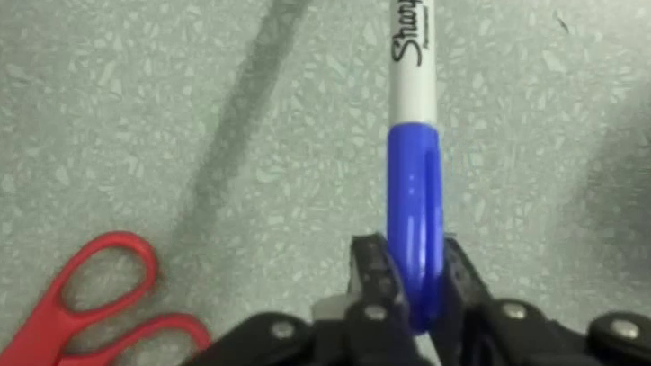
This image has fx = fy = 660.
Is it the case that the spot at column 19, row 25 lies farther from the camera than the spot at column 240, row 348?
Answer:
Yes.
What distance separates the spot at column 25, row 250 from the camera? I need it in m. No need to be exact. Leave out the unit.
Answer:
0.26
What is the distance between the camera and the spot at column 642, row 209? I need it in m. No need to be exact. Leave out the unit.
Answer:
0.27
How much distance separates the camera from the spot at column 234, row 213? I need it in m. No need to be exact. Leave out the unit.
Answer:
0.26
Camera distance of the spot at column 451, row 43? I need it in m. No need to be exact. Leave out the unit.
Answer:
0.25
